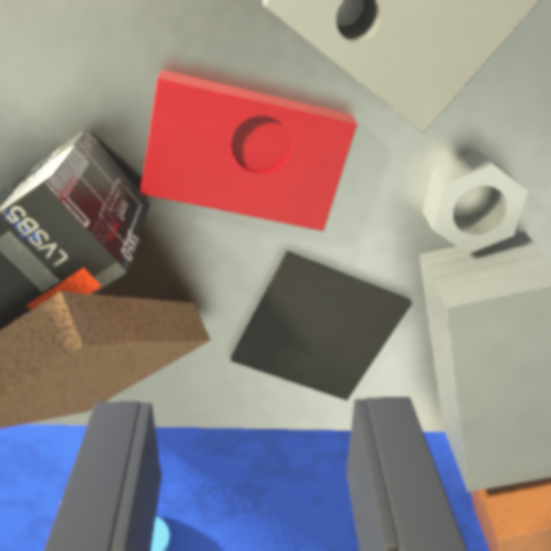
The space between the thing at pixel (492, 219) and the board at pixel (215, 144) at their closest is 1.8 inches.
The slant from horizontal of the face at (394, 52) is 0°.
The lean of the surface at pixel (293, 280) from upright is 90°.
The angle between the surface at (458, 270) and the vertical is 0°.
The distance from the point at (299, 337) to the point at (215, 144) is 4.7 inches.
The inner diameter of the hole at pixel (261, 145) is 1.0 inches.
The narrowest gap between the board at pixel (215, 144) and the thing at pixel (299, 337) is 0.8 inches.
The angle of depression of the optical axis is 60°.
